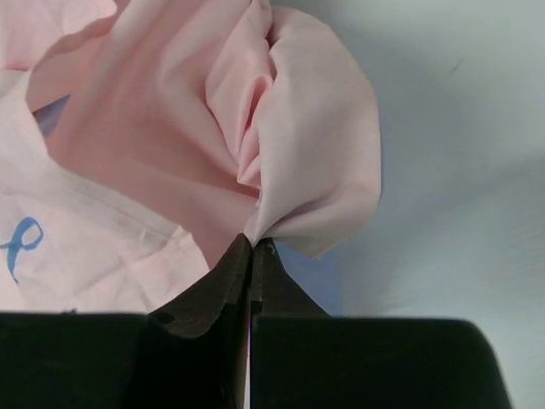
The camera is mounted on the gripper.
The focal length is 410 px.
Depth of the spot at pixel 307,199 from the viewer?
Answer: That's 15.1 centimetres.
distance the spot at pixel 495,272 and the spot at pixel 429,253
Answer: 3.7 centimetres or so.
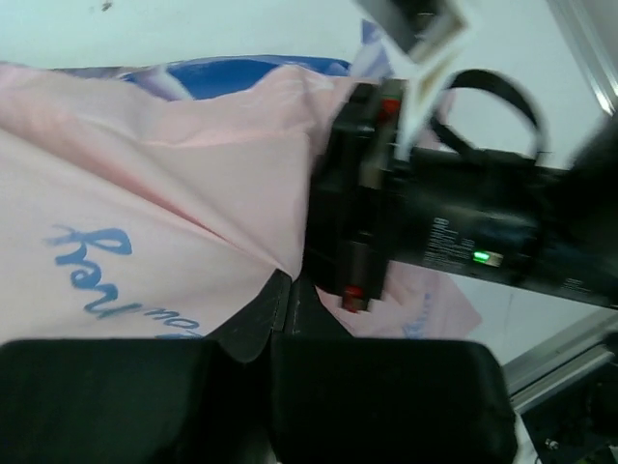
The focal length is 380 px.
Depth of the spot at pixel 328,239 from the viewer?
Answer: That's 18.7 centimetres.
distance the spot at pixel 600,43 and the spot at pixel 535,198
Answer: 52.4 centimetres or so.
